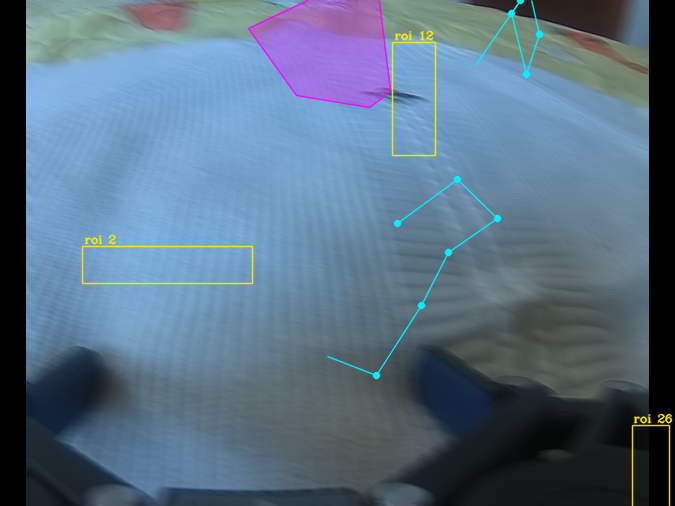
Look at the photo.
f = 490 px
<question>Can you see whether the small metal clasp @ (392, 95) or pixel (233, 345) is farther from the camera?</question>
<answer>Measured from the camera, the farther of the small metal clasp @ (392, 95) and pixel (233, 345) is the small metal clasp @ (392, 95).</answer>
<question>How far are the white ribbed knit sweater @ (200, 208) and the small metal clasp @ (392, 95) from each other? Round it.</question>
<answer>The estimated distance from the small metal clasp @ (392, 95) to the white ribbed knit sweater @ (200, 208) is 0.17 m.</answer>
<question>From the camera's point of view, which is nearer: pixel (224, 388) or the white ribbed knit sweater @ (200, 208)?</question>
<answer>Of pixel (224, 388) and the white ribbed knit sweater @ (200, 208), nearest the camera position is pixel (224, 388).</answer>
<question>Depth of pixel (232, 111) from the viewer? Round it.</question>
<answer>The distance from the camera to pixel (232, 111) is 0.26 m.</answer>
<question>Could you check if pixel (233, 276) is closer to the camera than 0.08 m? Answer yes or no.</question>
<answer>no</answer>
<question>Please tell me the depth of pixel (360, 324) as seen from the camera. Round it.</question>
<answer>The z-distance from the camera to pixel (360, 324) is 0.16 m.</answer>
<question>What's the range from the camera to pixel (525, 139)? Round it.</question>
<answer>From the viewpoint of this photo, pixel (525, 139) is 0.28 m away.</answer>
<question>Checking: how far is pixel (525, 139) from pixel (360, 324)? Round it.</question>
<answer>Straight-line distance, pixel (525, 139) to pixel (360, 324): 0.19 m.</answer>
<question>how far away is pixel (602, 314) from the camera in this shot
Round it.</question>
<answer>From where the picture was taken, pixel (602, 314) is about 0.17 m away.</answer>
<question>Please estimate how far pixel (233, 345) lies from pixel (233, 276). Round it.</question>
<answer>Between pixel (233, 345) and pixel (233, 276), the distance is 0.03 m.</answer>
